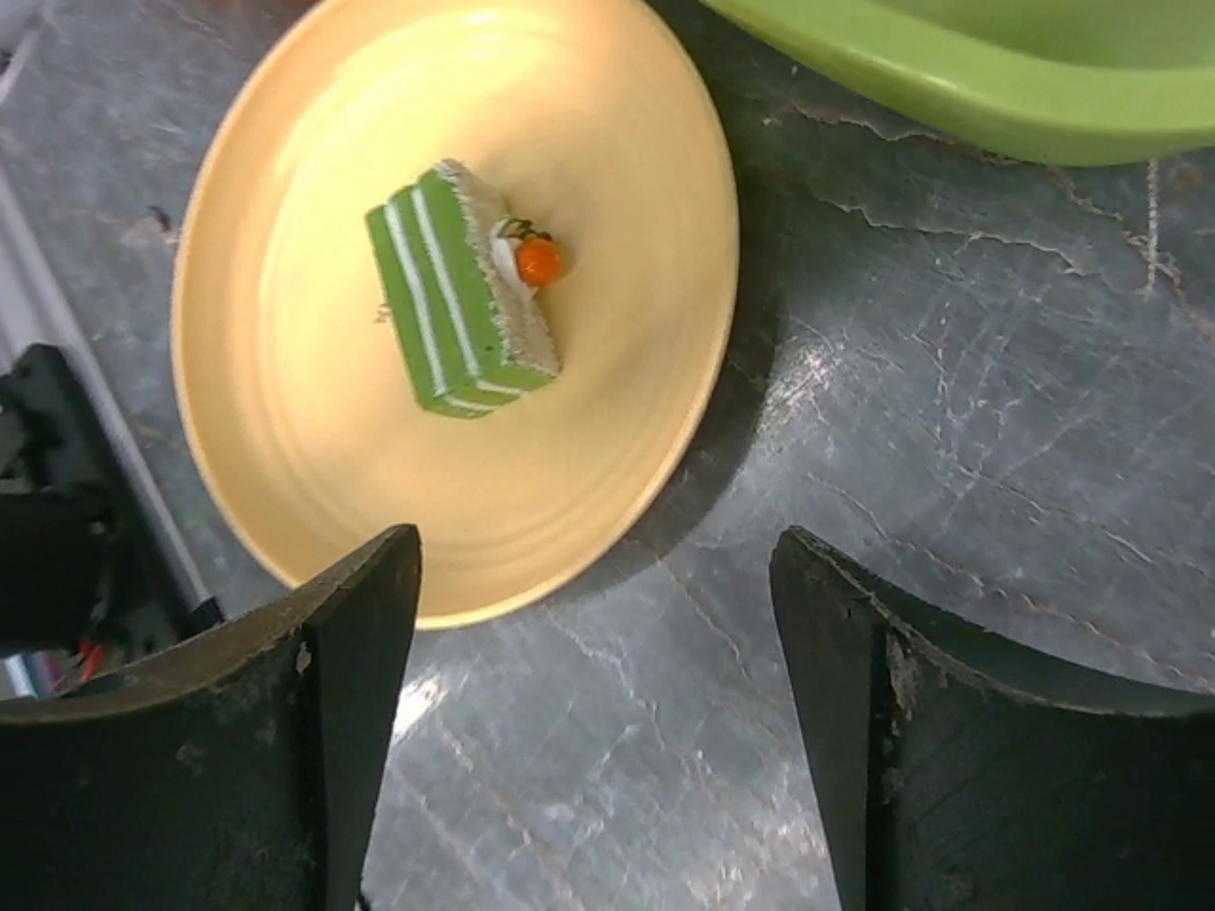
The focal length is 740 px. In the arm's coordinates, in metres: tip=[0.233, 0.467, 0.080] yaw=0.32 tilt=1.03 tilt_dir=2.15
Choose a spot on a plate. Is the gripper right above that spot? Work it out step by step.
Plate: pixel (576, 105)
Going straight down, the gripper lands at: (686, 541)
Error right in the image ≈ -0.025 m
Error up in the image ≈ 0.125 m
Image right, in the arm's axes = (cos(yaw), sin(yaw)) = (cos(0.32), sin(0.32)) = (0.949, 0.315)
Image up, in the arm's axes = (-sin(yaw), cos(yaw)) = (-0.315, 0.949)
Move = error right · image right + error up · image up = -0.025 · (0.949, 0.315) + 0.125 · (-0.315, 0.949) = (-0.063, 0.111) m
Target = tip + move = (0.233, 0.467) + (-0.063, 0.111) = (0.170, 0.578) m
Distance to move = √((-0.063)² + 0.111²) = 0.128 m
Lined up (within 0.02 m)? 0.128 ≥ 0.02, so no
